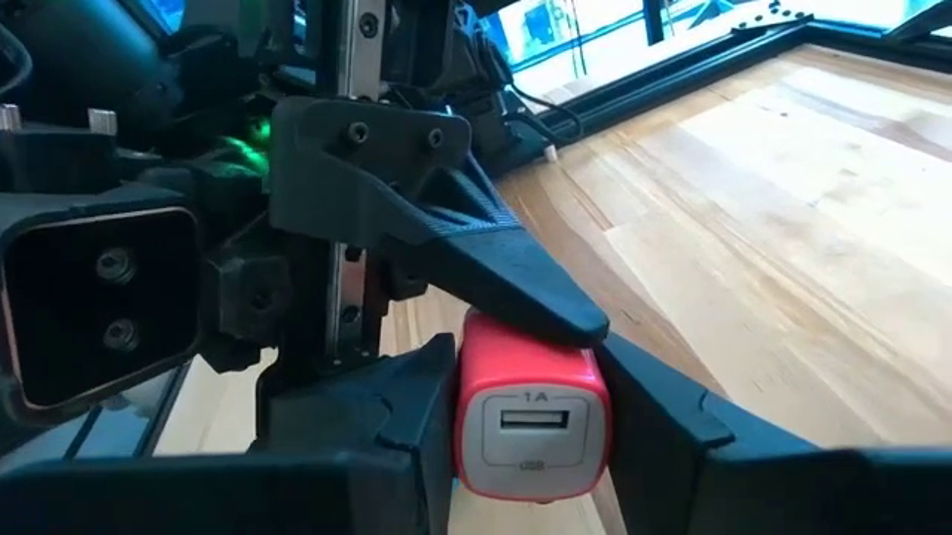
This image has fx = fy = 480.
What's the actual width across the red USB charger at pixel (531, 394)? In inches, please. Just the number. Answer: 1.0
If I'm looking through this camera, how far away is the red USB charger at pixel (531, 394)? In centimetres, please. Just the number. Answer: 8.1
